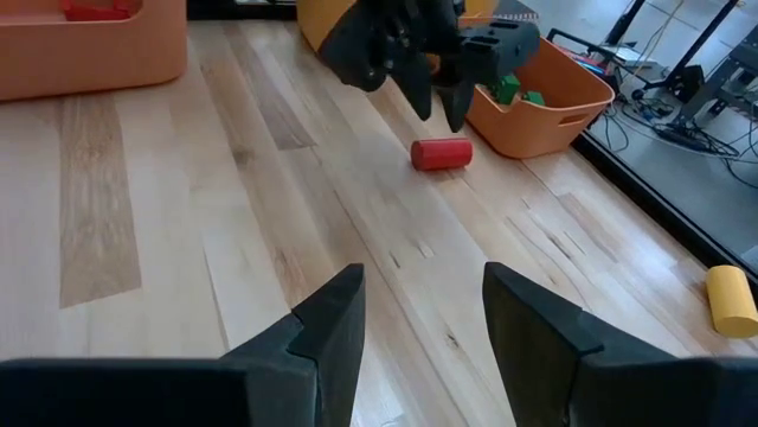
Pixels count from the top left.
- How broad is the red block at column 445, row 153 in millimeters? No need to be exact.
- The red block at column 445, row 153: about 30 mm.
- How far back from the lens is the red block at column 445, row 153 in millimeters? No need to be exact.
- Estimated at 392 mm.
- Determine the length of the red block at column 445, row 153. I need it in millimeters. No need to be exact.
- I make the red block at column 445, row 153 about 64 mm.
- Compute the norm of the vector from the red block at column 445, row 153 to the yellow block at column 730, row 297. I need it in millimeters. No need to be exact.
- About 284 mm.
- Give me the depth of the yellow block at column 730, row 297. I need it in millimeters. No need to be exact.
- 335 mm.
